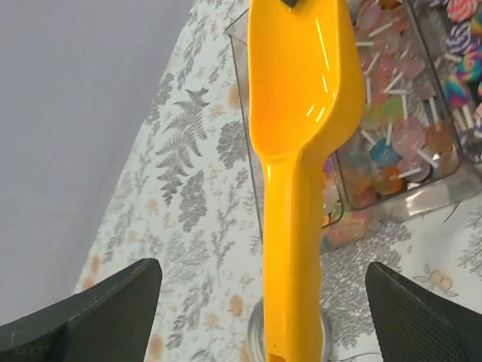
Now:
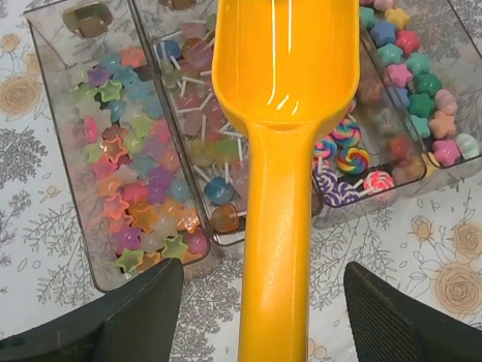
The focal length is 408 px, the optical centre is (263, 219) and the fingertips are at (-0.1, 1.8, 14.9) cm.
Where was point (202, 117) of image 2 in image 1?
[367, 81]
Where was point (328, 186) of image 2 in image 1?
out of view
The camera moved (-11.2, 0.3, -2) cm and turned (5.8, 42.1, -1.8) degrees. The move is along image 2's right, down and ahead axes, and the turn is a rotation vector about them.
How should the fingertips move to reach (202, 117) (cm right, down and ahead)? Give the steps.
Match in image 1: (367, 81)
Lens distortion: small
Corrected for the turn = (367, 81) rotated by (-5.8, -42.1, 1.8) degrees = (54, 116)
Disparity in x = 54 - 202 = -148 px
Pixels from centre = 54 - 263 = -209 px
Depth = (focal length × move right - pixels from centre × move ahead) / disparity = (408 × (-11.2) - (-209) × (-2)) / (-148) = (-4569.6 - 418) / (-148) = -4987.6 / (-148) = 33.7 cm
Right of the camera = (x - centre x) × depth / focal length = (202 - 263) × 33.7 / 408 = -5.0 cm
Down from the camera = (y - centre y) × depth / focal length = (117 - 219) × 33.7 / 408 = -8.4 cm
Offset = (right, down, depth) - fingertips = (-5.0, -8.4, 33.7) - (-0.1, 1.8, 14.9) = (-4.9, -10.2, 18.8) cm
Is that point where the fingertips would close? no
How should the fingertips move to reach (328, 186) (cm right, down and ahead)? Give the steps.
Match in image 1: out of view, so can't triangulate
Estimated depth ≈ 32.7 cm
Right of the camera = (x - centre x) × depth / focal length = (328 - 263) × 32.7 / 408 = 5.2 cm
Down from the camera = (y - centre y) × depth / focal length = (186 - 219) × 32.7 / 408 = -2.6 cm
Offset = (right, down, depth) - fingertips = (5.2, -2.6, 32.7) - (-0.1, 1.8, 14.9) = (5.3, -4.4, 17.8) cm
Is that point where the fingertips would close? no
